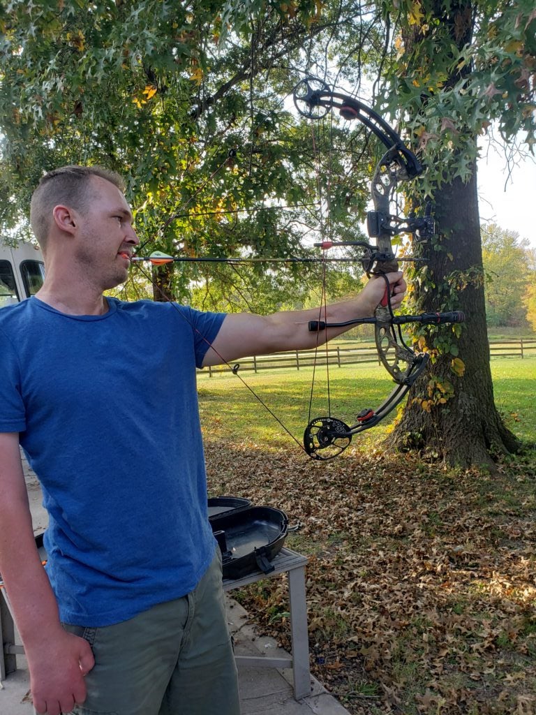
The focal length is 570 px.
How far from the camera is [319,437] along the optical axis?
8.11ft

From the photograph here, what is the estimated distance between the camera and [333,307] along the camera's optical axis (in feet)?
6.98

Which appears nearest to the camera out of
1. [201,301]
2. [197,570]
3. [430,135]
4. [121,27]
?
[197,570]

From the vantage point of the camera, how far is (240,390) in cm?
2031

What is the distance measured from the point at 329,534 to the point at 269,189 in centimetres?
407

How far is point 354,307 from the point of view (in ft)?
7.22

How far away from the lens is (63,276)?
1.67 metres

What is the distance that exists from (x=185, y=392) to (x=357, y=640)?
2390 mm

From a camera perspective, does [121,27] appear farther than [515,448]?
No

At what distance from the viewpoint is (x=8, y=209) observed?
8281mm

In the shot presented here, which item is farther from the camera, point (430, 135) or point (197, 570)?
point (430, 135)

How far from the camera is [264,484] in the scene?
281 inches

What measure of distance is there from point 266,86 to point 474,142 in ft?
19.5

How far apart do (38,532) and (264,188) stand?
14.8 ft

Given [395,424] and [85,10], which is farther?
[395,424]

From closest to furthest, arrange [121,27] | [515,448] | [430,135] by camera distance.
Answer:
1. [430,135]
2. [121,27]
3. [515,448]

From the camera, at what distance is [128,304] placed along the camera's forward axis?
6.12 ft

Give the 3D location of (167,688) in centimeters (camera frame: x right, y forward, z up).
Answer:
(-29, 168, -97)

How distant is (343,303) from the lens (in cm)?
217

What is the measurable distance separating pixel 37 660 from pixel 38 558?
0.77 feet

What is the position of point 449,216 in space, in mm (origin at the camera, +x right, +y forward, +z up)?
(1980, 6285, 1545)

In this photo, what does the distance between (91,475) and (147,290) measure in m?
9.98

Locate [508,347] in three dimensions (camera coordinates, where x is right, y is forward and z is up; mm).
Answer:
(13187, 31531, 555)
